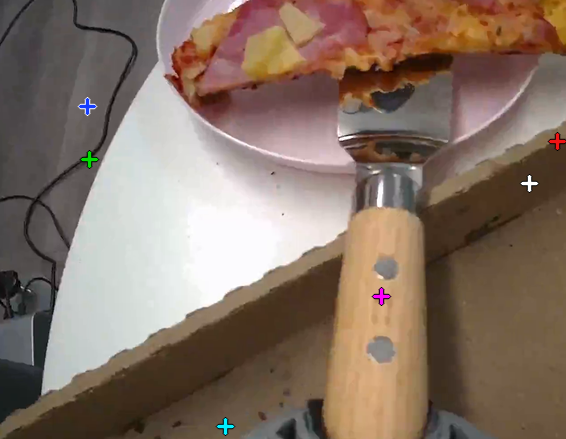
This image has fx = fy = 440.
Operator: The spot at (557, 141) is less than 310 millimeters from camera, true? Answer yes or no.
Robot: Yes.
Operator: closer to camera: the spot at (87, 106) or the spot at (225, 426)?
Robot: spot at (225, 426)
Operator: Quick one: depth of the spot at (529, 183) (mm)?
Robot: 148
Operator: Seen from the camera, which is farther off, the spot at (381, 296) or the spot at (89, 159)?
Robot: spot at (89, 159)
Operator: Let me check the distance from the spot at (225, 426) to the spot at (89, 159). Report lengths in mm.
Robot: 1189
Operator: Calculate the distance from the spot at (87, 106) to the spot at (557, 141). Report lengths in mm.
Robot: 1356
